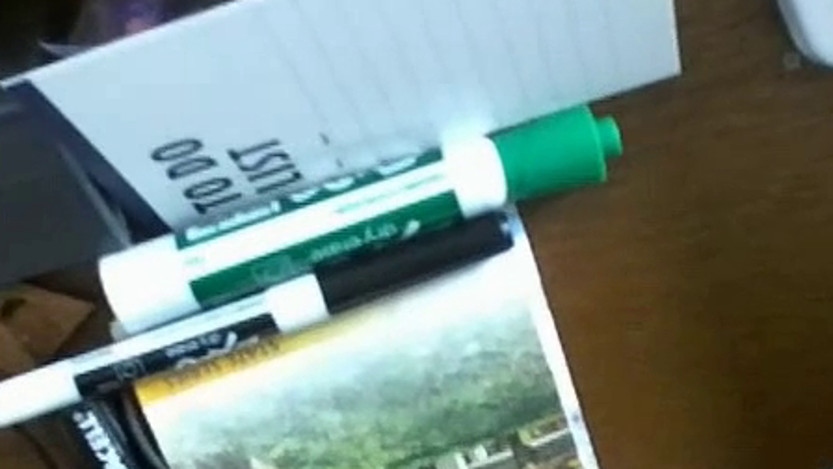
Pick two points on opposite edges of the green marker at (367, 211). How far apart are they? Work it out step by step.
Actual size: about 12.0 cm
Opposite edges: (107, 296), (618, 131)
Size in pixels = sqrt((618 - 107)^2 + (296 - 131)^2) = 537 px
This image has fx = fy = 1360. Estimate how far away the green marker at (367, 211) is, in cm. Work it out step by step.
Distance from the camera = focal length * actual size / size in pixels = 1360 * 12.0 / 537 = 30.4 cm
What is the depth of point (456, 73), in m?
0.285
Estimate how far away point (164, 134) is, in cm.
27.9
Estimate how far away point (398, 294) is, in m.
0.323
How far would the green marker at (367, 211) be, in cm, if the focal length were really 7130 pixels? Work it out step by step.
Distance from the camera = focal length * actual size / size in pixels = 7130 * 12.0 / 537 = 159.3 cm
